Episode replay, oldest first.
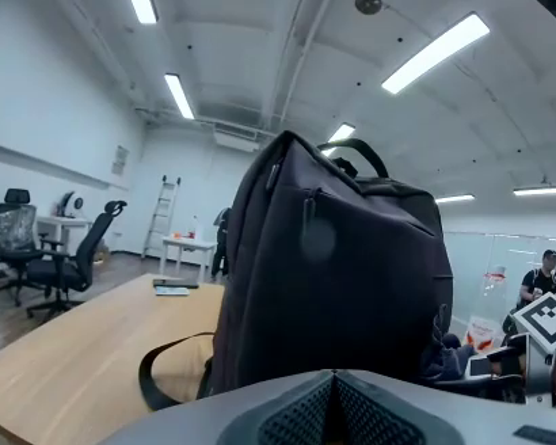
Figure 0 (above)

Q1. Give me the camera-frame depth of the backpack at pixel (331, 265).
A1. 0.5 feet.

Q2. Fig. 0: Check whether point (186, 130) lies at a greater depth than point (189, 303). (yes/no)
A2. Yes.

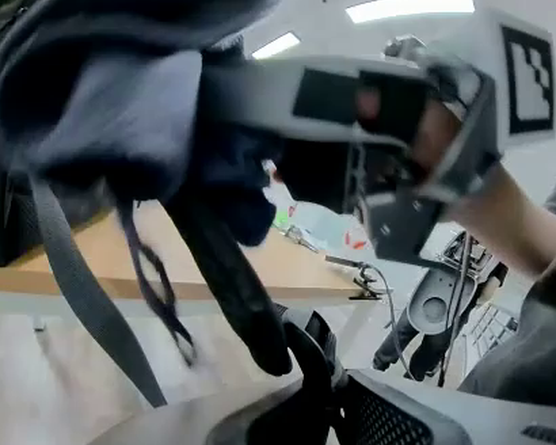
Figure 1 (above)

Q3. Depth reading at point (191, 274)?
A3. 0.8 feet.

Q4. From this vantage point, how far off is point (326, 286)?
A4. 1.3 feet.

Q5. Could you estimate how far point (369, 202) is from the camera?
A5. 0.4 feet.

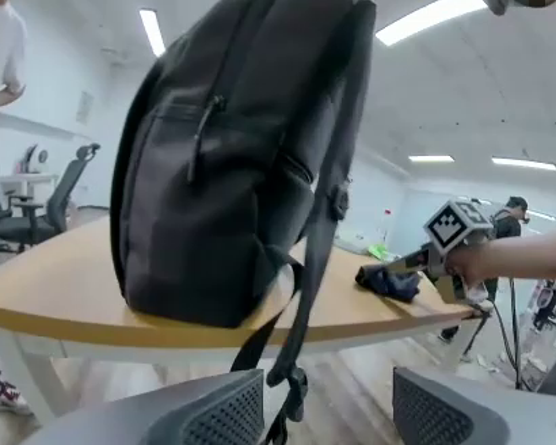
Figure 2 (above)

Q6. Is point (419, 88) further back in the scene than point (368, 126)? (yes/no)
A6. No.

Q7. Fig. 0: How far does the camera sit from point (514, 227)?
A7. 9.1 feet.

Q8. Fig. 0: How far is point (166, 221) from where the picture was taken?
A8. 15.2 feet.

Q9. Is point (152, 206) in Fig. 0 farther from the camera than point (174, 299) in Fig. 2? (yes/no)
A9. Yes.

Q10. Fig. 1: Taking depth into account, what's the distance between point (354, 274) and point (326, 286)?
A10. 0.7 feet.

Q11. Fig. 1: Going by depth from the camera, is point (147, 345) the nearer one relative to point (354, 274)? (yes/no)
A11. No.

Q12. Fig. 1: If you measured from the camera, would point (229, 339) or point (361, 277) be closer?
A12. Point (361, 277).

